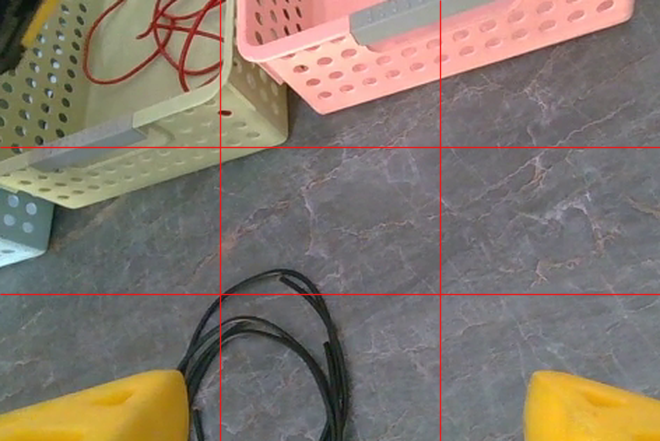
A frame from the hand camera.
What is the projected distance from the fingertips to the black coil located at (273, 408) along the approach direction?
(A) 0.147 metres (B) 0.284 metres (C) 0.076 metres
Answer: A
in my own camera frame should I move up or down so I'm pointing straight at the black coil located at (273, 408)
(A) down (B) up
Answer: A
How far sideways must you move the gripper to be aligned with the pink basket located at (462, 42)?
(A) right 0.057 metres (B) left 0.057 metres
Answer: A
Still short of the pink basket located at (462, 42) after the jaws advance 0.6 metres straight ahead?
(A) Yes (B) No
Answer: B
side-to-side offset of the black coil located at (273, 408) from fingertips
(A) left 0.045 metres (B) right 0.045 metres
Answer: A
